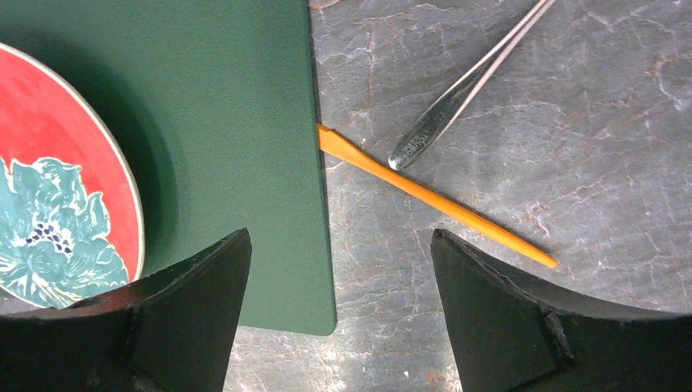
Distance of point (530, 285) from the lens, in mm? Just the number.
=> 87
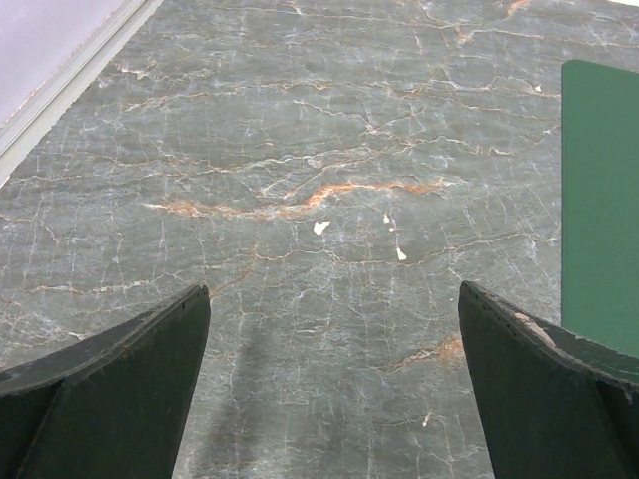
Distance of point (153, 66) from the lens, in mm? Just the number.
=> 312
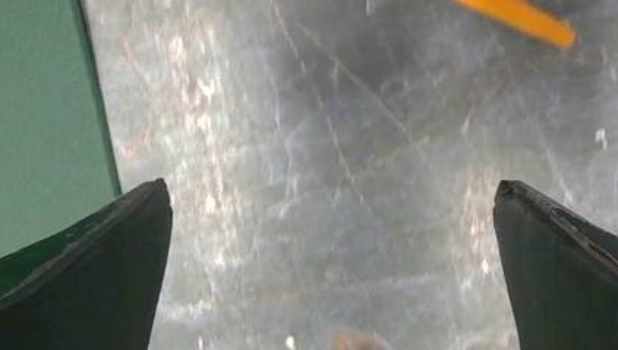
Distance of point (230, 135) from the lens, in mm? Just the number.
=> 197
